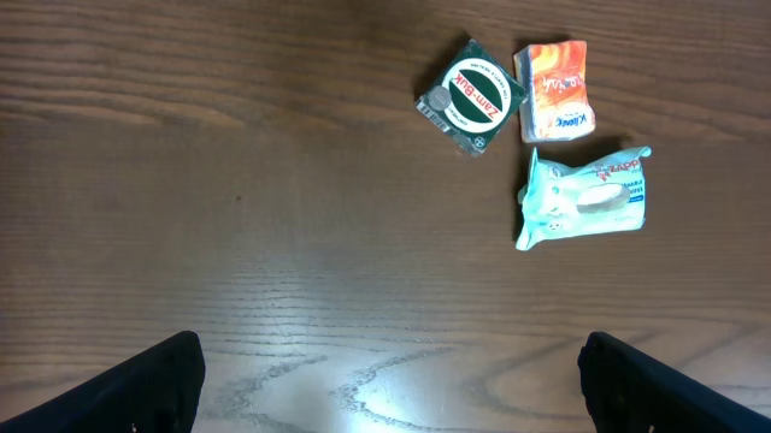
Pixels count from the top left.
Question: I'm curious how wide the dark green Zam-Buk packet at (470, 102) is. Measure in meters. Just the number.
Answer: 0.060

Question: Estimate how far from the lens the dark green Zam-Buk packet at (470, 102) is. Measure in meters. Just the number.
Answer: 0.297

